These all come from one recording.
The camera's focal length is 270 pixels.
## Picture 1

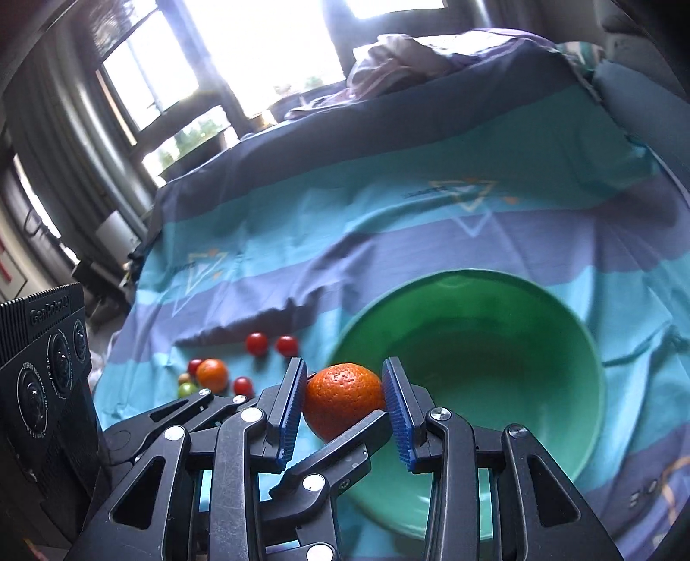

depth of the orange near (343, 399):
4.2 in
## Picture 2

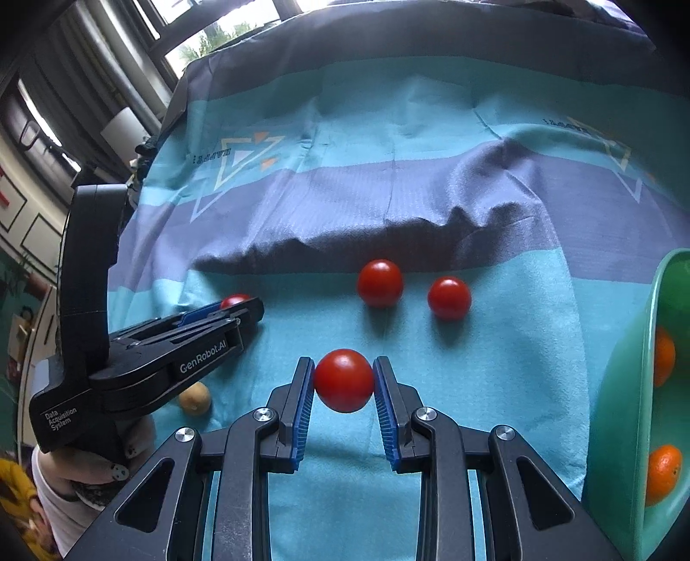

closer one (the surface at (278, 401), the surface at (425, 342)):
the surface at (278, 401)
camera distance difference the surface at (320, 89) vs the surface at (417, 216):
6.4 in
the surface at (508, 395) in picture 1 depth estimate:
7.5 in
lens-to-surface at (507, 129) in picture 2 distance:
8.4 in
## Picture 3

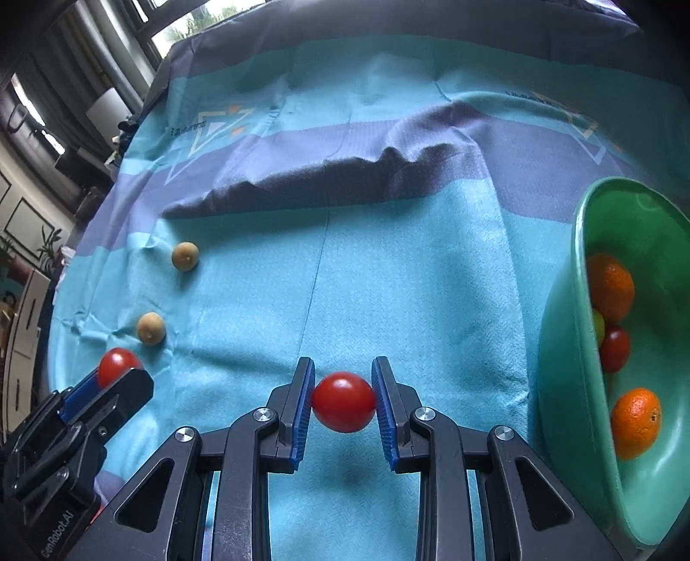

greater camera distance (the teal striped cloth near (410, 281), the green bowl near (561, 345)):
the teal striped cloth
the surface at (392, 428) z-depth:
2.9 in
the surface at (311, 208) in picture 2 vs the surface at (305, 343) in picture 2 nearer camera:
the surface at (305, 343) in picture 2
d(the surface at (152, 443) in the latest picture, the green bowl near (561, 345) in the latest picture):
10.2 in
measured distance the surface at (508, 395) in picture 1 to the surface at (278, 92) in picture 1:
56.7 in
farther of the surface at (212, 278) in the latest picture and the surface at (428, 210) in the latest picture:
the surface at (212, 278) in the latest picture
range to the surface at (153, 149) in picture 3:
14.3 in
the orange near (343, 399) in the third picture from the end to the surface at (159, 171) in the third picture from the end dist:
66.1 in
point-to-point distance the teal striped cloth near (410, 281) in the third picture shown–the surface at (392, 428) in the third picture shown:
4.2 in
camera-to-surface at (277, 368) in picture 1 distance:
12.4 in
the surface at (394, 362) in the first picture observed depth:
4.5 in
